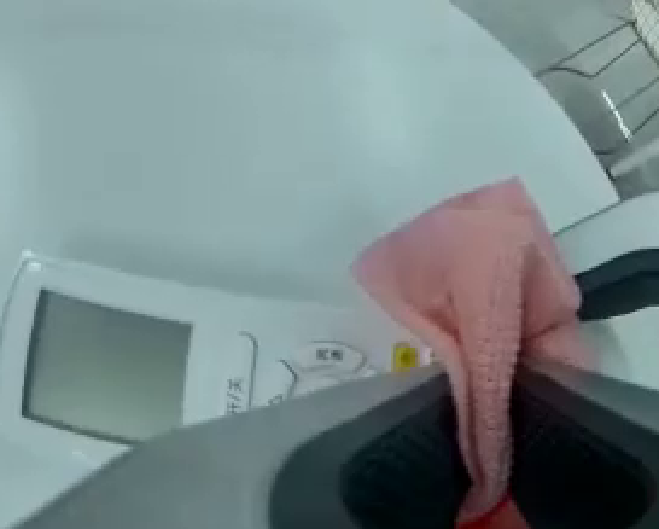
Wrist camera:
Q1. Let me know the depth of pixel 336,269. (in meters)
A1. 0.15 m.

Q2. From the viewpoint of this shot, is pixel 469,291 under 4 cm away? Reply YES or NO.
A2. NO.

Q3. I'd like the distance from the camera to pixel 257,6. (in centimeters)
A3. 17 cm.

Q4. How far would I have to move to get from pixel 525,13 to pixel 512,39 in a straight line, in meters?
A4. 0.27 m.

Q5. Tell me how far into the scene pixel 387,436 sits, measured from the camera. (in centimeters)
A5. 8 cm.

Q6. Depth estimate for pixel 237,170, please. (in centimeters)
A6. 15 cm.

